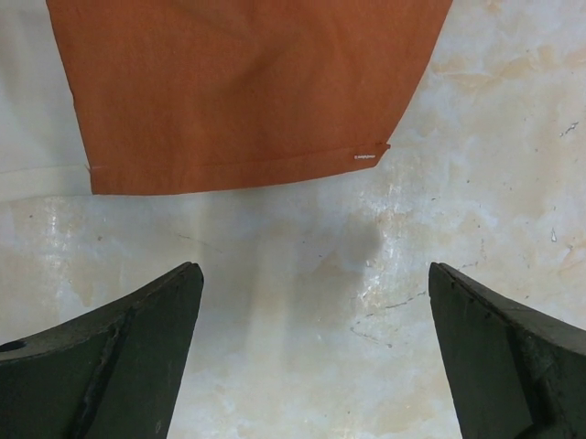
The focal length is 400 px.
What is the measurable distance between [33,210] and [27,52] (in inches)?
2.21

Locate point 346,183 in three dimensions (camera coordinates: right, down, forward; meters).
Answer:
(0.023, -0.015, 0.167)

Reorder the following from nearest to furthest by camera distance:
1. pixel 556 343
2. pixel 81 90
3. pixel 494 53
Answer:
1. pixel 556 343
2. pixel 81 90
3. pixel 494 53

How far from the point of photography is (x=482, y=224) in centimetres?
18.0

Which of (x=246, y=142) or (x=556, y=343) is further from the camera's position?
(x=246, y=142)

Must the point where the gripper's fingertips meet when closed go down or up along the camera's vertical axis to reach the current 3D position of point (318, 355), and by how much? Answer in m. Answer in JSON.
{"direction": "down", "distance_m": 0.043}

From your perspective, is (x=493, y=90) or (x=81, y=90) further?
(x=493, y=90)

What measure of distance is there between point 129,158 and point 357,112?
90mm

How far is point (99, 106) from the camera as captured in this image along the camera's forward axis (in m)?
0.144

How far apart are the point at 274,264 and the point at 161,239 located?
0.047 meters

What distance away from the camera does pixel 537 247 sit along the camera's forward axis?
0.187 m

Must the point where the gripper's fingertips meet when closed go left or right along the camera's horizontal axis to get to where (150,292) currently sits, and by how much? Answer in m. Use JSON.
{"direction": "left", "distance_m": 0.047}

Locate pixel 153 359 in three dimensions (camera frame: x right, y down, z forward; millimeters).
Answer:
(-37, 37, 107)

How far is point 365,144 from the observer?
6.30 inches

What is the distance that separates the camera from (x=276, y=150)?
15.8 cm

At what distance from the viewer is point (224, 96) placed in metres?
0.148

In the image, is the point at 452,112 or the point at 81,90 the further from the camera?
the point at 452,112

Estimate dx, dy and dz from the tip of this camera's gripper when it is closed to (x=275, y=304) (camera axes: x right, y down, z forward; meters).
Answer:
(-0.015, 0.017, 0.023)

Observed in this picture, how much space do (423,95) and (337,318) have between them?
0.105 m

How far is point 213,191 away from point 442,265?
9.1cm

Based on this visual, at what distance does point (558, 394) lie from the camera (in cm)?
6.6

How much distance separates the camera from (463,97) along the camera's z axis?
0.551 ft

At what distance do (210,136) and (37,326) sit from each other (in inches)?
3.99

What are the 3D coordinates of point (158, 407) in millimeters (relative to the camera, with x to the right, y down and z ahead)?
(-37, 52, 111)

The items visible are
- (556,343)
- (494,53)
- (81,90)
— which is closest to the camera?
(556,343)

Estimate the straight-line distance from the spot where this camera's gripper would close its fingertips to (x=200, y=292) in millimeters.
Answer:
43

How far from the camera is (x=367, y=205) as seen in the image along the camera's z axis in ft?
0.559
